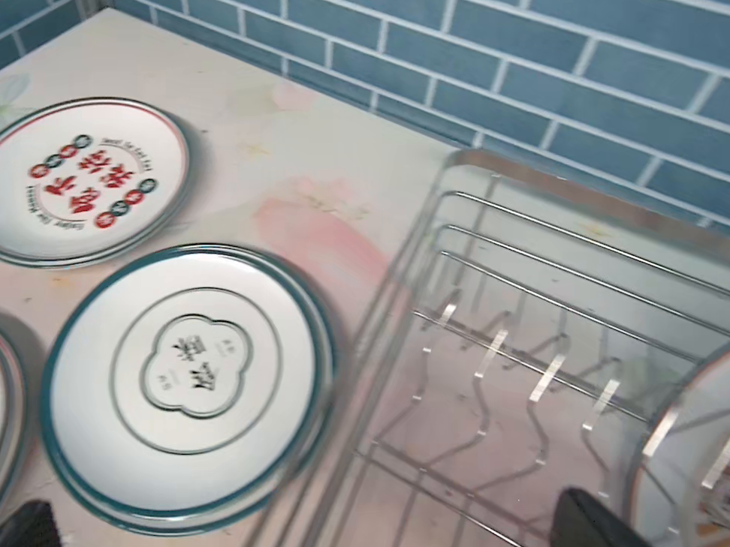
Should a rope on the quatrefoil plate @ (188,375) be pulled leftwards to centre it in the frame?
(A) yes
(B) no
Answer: (B) no
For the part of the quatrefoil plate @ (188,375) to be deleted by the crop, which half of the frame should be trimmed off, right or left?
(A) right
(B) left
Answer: (B) left
